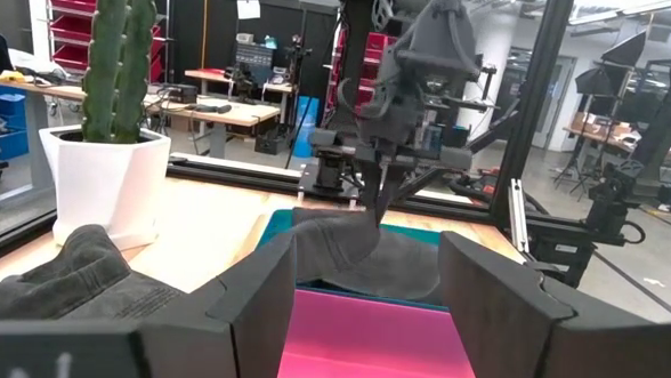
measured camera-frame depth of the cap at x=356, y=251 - 38.7 cm
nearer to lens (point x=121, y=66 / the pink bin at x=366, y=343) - The pink bin at x=366, y=343
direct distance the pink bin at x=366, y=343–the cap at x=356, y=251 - 8.9 cm
